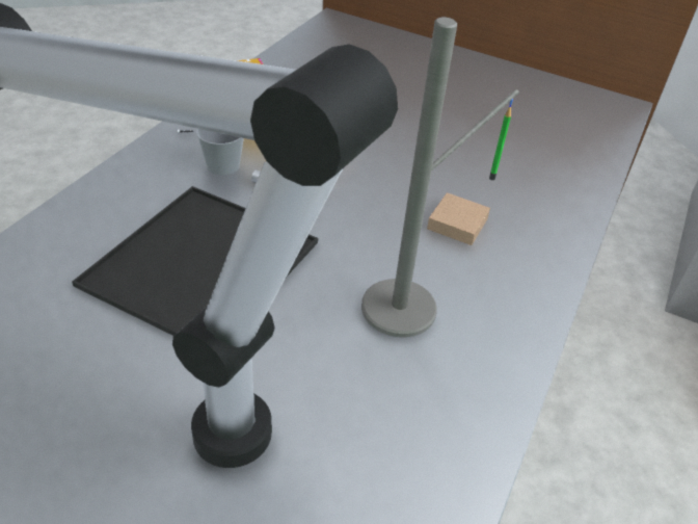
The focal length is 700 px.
Input: The cup located at (x=220, y=154) nearer to the lens than the pencil located at (x=500, y=145)? Write 1 for yes and 0 for no.
Output: 0
Input: The surface at (x=368, y=78) nearer to the lens than the surface at (x=159, y=297)? Write 1 for yes and 0 for no.
Output: 1
Input: The surface at (x=234, y=422) nearer to the lens than the box located at (x=458, y=218)? Write 1 for yes and 0 for no.
Output: 1
Input: The surface at (x=435, y=43) nearer to the lens than the surface at (x=366, y=392)? Write 1 for yes and 0 for no.
Output: 1
Input: The surface at (x=265, y=61) nearer to the lens than the surface at (x=537, y=381)? Write 1 for yes and 0 for no.
Output: 0
Input: The cup located at (x=220, y=154) from the surface at (x=435, y=43), distance?
Output: 604mm
Input: what's the real distance the box located at (x=458, y=218) to the pencil located at (x=500, y=145)
Output: 247mm
